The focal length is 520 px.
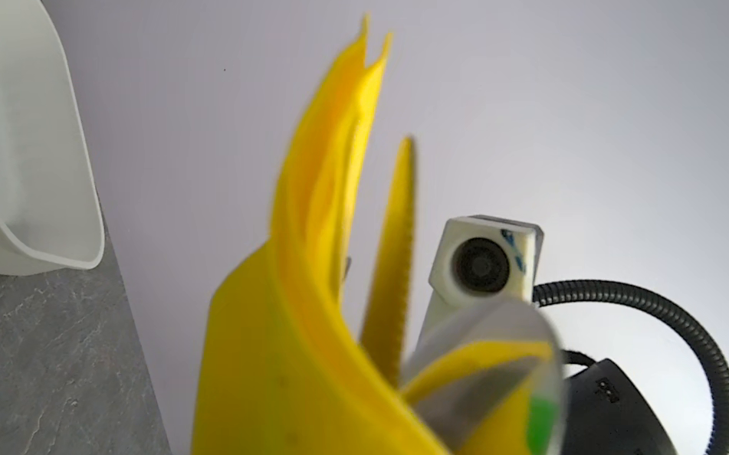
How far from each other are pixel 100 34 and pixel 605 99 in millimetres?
679

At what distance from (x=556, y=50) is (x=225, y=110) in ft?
1.463

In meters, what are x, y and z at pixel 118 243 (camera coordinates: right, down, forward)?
(-0.333, 0.021, 0.660)

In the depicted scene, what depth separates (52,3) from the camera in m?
0.655

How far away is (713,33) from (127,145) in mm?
789

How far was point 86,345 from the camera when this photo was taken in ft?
1.570

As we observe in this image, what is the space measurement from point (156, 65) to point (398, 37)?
0.326 meters

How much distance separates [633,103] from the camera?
0.756 metres

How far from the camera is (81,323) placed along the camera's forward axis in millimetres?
483

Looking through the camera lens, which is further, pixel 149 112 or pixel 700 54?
pixel 700 54

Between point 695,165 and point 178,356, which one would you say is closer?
point 178,356

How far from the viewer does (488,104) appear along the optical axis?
73.6cm

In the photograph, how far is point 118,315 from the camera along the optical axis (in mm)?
572

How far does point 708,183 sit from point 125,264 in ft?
2.604

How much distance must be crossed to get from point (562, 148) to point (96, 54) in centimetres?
63.6

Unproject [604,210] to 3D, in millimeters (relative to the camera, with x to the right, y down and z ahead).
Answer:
(319, -18, 756)

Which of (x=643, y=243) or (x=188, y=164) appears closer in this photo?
(x=188, y=164)

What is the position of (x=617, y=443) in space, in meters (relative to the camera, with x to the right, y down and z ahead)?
(0.112, 0.092, 0.244)

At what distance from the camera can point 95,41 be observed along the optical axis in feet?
2.187

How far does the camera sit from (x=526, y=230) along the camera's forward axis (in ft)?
0.653

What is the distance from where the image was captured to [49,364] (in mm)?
408
